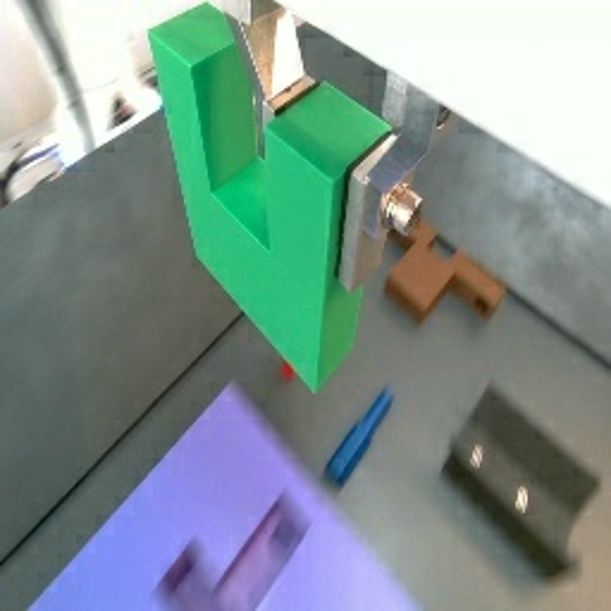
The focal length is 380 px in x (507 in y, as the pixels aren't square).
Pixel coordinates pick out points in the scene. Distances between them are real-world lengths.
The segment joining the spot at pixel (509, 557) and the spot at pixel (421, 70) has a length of 404 mm.
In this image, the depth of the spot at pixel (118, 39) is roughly 482 mm.
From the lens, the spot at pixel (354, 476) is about 397 mm away.
